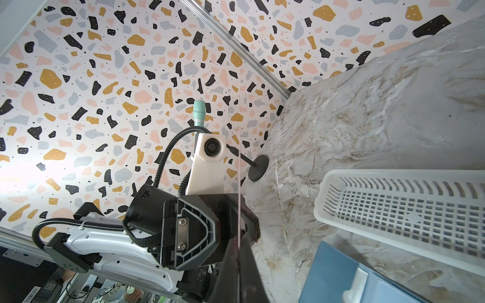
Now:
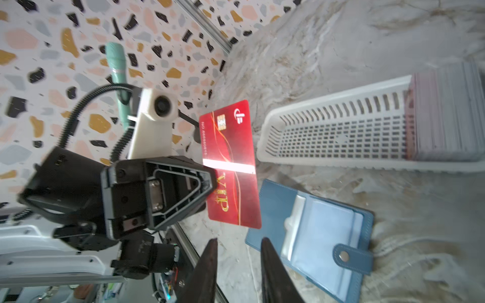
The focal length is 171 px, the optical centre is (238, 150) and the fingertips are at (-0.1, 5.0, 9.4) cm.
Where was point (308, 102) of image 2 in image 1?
[373, 171]
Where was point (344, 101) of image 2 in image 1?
[417, 178]
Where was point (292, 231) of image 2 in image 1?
out of view
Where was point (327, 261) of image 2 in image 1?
out of view
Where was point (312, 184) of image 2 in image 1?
[376, 260]
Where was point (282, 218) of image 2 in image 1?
[340, 290]
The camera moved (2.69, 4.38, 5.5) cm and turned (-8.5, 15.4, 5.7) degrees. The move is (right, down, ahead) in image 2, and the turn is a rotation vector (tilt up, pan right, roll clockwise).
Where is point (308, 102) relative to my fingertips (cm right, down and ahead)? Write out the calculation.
Same point in image 1: (373, 171)
Lens distortion: small, but non-square pixels can throw off triangulation
Estimated depth ≈ 28.8 cm
Right of the camera ≈ 11.8 cm
Down from the camera ≈ -7.6 cm
From the fingertips = (right, down, depth) − fingertips = (11.8, -7.6, 28.8) − (-0.1, 5.0, 9.4) = (11.9, -12.6, 19.4) cm
Is that point where the fingertips would close? no
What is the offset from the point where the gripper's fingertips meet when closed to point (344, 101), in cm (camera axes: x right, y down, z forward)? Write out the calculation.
Same point in image 1: (417, 178)
Lens distortion: small, but non-square pixels can throw off triangulation
Estimated depth ≈ 25.1 cm
Right of the camera ≈ 15.7 cm
Down from the camera ≈ -6.8 cm
From the fingertips = (right, down, depth) − fingertips = (15.7, -6.8, 25.1) − (-0.1, 5.0, 9.4) = (15.8, -11.8, 15.7) cm
Is that point where the fingertips would close? no
